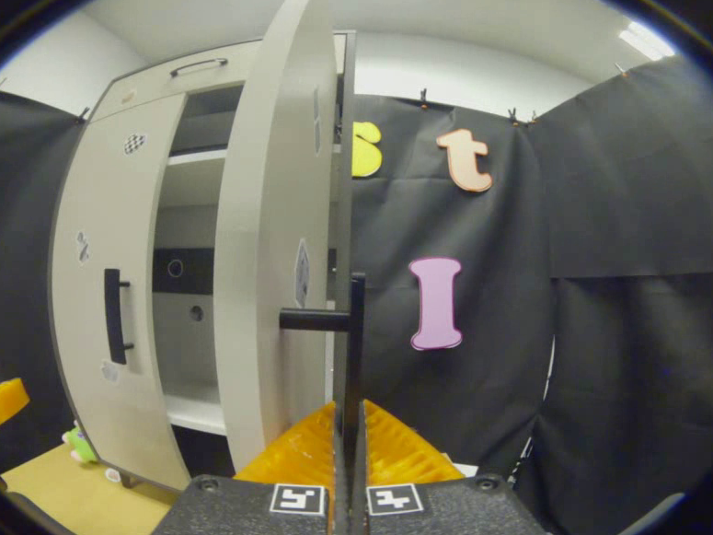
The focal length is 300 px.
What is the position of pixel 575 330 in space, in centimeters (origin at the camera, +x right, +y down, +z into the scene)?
(71.3, 21.0, 74.2)

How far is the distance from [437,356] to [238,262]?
0.903 metres

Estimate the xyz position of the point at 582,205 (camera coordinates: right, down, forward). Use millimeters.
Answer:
(707, -236, 706)

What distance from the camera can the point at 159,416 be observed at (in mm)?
327

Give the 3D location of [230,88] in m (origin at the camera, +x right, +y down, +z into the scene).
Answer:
(-0.200, -0.339, 0.368)

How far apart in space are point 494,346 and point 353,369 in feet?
3.035

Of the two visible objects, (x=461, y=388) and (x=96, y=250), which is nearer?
(x=96, y=250)

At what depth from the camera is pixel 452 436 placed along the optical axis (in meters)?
0.859

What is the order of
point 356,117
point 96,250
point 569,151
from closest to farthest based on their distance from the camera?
point 96,250
point 569,151
point 356,117

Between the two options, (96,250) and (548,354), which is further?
(548,354)

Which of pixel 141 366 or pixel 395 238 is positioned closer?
pixel 141 366

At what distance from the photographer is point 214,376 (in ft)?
2.061

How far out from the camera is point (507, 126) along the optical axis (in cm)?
92.9

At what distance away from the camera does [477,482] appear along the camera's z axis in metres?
0.056

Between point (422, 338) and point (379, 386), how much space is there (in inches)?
8.87

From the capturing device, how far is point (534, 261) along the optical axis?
88.2 cm

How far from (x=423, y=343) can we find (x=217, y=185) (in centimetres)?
74.4

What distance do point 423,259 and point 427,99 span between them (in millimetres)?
719

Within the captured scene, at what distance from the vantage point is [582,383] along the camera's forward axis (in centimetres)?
67.0

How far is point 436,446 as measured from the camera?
2.812ft

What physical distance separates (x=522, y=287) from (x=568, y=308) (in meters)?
0.187

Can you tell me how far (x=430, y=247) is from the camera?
0.906 m

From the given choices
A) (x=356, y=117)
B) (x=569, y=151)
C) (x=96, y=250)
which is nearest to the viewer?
(x=96, y=250)
